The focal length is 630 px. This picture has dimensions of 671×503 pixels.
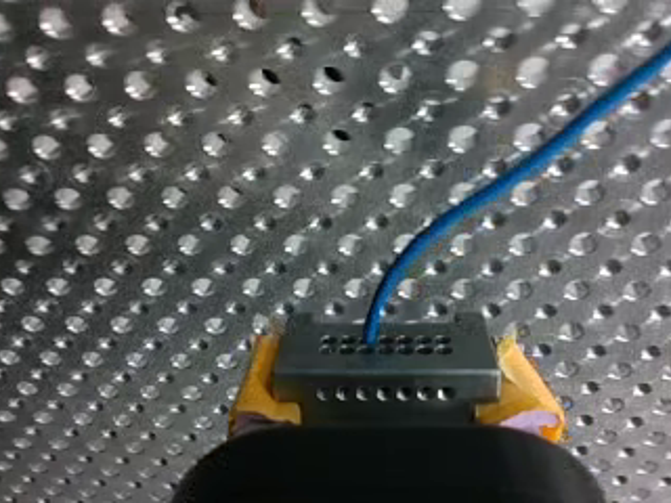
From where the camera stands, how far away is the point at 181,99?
205mm

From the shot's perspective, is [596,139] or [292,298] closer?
[596,139]

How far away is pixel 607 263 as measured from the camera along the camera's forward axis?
0.21m

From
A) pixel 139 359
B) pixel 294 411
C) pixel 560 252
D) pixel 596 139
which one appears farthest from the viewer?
pixel 139 359

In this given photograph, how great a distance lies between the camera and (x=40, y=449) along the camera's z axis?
0.33 meters

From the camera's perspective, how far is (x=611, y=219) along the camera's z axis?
8.05 inches

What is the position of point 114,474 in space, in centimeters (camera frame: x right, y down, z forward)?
(-11.5, 11.7, 33.5)

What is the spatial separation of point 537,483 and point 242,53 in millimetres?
157

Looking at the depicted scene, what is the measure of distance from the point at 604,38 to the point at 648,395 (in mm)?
147

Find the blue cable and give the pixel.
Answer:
(483, 193)

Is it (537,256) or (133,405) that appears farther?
(133,405)

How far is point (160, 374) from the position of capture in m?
0.28

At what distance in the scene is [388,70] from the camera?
0.19 m

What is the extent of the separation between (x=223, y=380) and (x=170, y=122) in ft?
0.39

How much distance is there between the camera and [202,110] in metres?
0.21

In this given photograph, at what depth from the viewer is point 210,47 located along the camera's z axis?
0.19 meters

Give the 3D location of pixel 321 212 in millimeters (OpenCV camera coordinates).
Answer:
(-5, -14, 221)

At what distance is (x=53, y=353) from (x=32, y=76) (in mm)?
133
